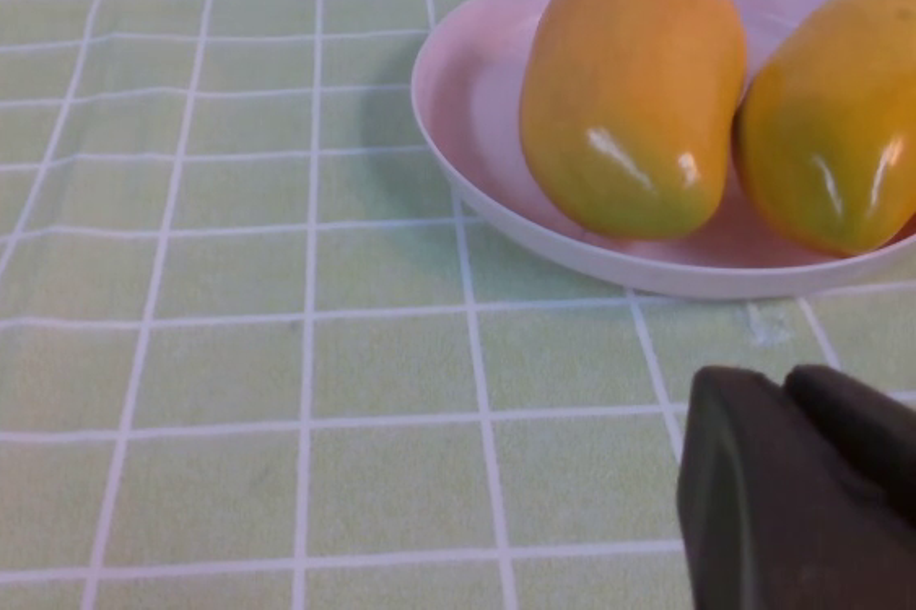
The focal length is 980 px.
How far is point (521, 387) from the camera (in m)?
0.267
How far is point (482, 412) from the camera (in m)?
0.261
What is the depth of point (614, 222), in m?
0.276
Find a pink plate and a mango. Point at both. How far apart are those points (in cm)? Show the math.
Pink plate: pixel (469, 69), depth ≈ 37.5 cm
Mango: pixel (635, 64), depth ≈ 28.0 cm
Offset in the image plane ≈ 4.2 cm
Depth offset = 37.5 - 28.0 = 9.5 cm
Distance = √(offset in the image plane² + depth offset²) = √(4.2² + 9.5²) = 10.4 cm
